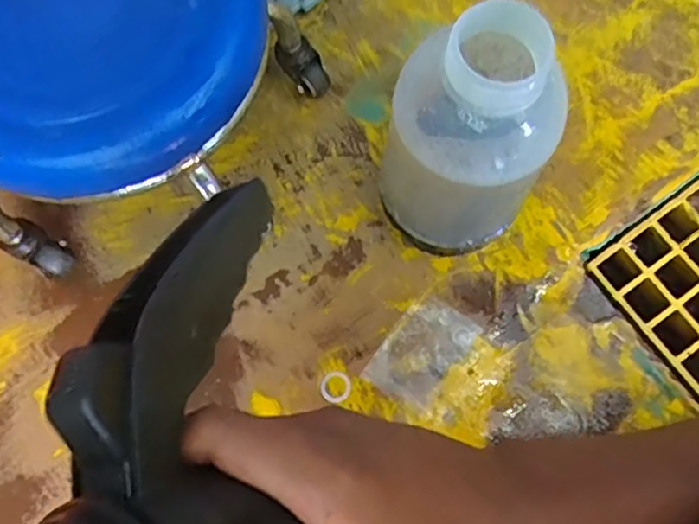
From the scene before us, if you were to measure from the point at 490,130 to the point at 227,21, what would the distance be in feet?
0.650

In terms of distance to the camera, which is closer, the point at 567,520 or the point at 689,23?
the point at 567,520

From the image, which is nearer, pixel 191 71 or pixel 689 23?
pixel 191 71

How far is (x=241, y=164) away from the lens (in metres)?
0.619

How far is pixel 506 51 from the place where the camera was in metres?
0.461

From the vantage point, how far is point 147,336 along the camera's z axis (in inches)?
7.35

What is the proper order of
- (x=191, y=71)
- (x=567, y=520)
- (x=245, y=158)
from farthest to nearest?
(x=245, y=158) → (x=191, y=71) → (x=567, y=520)

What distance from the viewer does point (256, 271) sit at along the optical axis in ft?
1.945

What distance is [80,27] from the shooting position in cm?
44.5

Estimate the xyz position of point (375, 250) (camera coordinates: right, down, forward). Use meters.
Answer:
(0.024, -0.011, 0.592)

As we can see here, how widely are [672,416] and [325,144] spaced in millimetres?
398

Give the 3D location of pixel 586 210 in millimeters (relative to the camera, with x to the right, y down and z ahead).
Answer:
(225, -49, 602)

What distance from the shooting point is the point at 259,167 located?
61.5 centimetres

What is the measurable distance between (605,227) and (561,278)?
0.220 feet

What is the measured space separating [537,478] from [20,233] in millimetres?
483

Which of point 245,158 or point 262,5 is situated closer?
point 262,5

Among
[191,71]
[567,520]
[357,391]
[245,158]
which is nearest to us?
[567,520]

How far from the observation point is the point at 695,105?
633mm

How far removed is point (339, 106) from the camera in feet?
2.072

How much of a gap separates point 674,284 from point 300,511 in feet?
1.780

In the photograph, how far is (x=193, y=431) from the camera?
0.635 ft

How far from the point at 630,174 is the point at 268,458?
0.531 m

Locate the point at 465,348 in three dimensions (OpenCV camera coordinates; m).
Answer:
(0.104, 0.077, 0.565)
